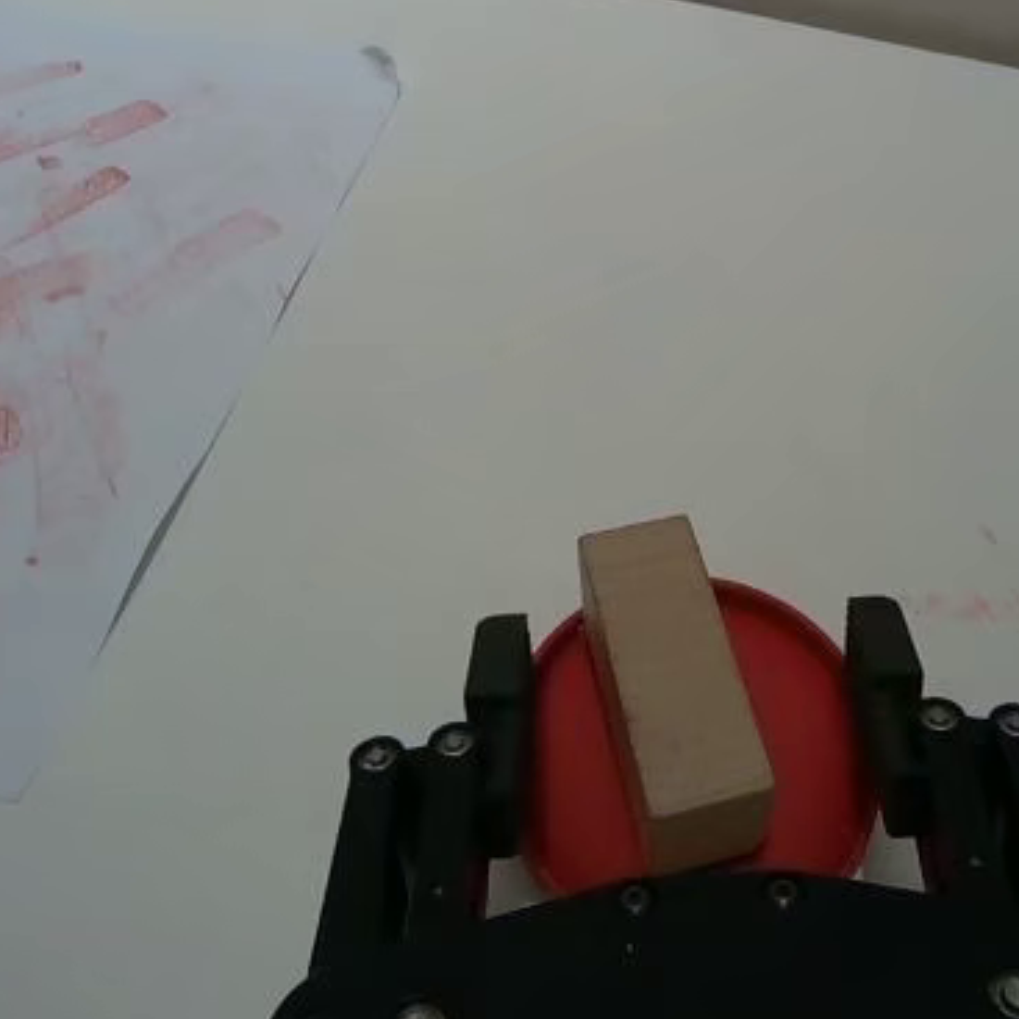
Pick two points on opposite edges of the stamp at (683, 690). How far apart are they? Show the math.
Physical span ≈ 1.9 cm
Edge pixels: (614, 709), (740, 675)
Apparent span = √((740 - 614)² + (709 - 675)²) = 131 px
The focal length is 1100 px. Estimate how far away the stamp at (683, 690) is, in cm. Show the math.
Distance = focal length × physical span / apparent span = 1100 × 1.9 / 131 = 16.0 cm
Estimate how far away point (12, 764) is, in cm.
18.3
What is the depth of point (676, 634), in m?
0.162
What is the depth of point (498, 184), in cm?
28.2
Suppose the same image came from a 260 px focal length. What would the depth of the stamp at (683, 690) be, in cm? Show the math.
Distance = focal length × physical span / apparent span = 260 × 1.9 / 131 = 3.8 cm
